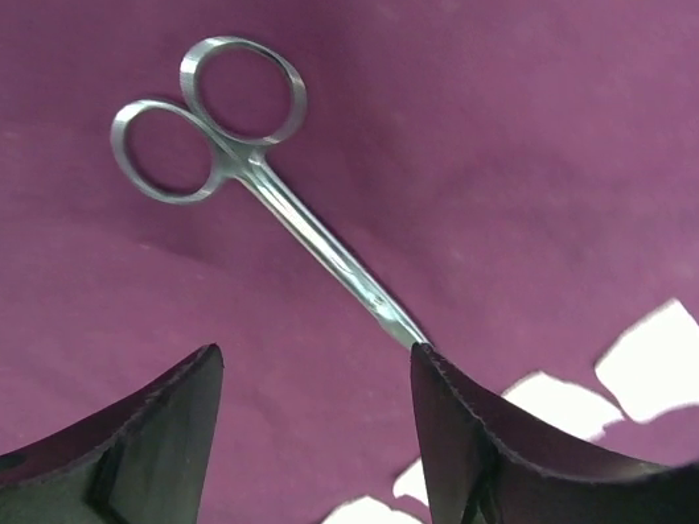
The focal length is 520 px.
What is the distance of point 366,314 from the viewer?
0.19 meters

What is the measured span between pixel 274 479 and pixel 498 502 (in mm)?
202

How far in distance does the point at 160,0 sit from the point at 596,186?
14.2cm

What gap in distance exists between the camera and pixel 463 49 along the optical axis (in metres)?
0.14

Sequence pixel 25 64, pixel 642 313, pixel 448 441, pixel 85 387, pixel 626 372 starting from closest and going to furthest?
pixel 448 441 → pixel 25 64 → pixel 85 387 → pixel 642 313 → pixel 626 372

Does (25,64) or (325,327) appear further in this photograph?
(325,327)

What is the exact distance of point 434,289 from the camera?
0.19 m

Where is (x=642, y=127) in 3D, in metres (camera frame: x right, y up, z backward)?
(0.092, 0.042, -0.161)

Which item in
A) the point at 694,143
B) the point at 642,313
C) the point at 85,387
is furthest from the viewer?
the point at 642,313

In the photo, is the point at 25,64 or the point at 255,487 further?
the point at 255,487

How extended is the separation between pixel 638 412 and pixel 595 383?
0.05 meters

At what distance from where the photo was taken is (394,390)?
222 mm

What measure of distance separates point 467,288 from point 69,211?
0.441 ft

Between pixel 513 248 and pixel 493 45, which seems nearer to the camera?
pixel 493 45

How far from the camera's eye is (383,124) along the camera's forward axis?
14.7cm

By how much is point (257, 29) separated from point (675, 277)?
0.18 m

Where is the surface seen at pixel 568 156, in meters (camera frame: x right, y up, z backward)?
(0.069, 0.033, -0.163)

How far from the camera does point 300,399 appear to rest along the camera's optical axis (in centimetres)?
21.6

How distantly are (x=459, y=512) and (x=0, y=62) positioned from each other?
0.468 feet

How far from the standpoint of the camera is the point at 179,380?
0.11m

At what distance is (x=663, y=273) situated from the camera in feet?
0.67

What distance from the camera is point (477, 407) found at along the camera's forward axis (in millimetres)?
97

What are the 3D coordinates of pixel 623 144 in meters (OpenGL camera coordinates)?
(0.087, 0.037, -0.163)
